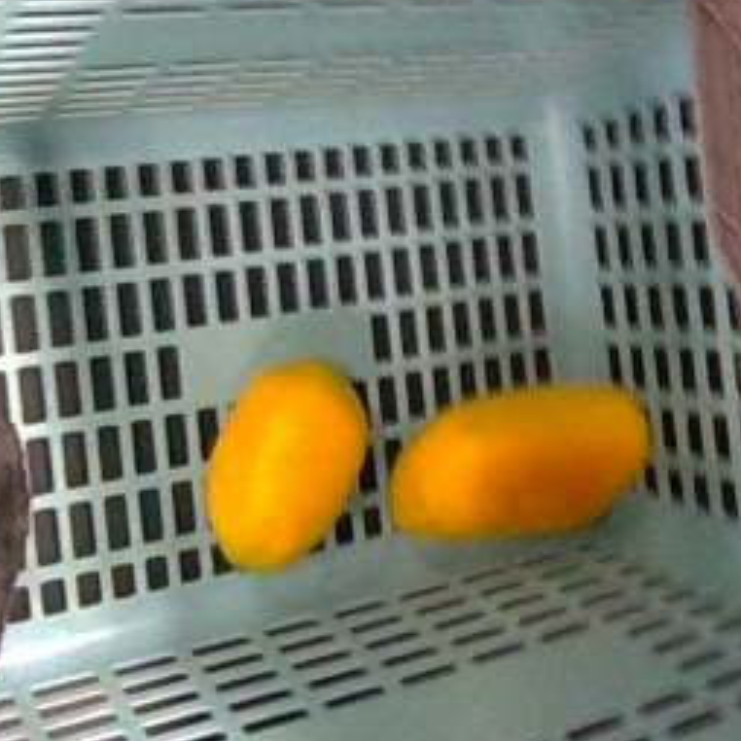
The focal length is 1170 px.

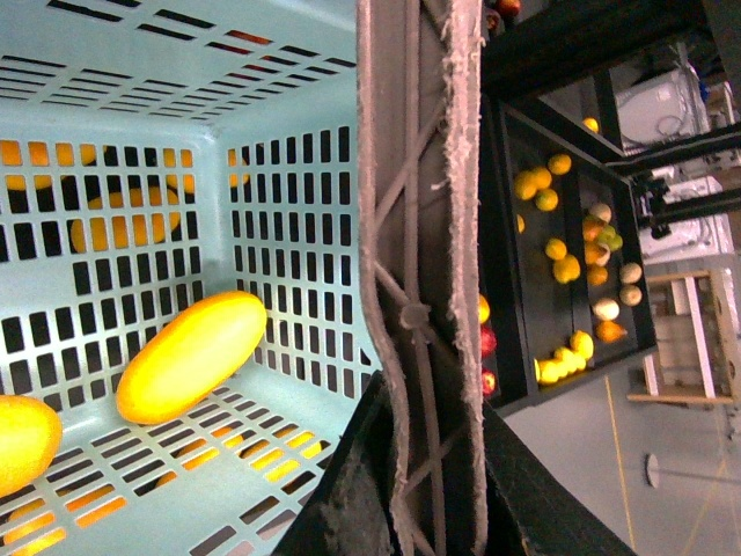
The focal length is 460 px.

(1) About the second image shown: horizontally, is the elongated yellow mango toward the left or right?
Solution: Left.
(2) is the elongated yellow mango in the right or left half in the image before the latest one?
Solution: Right.
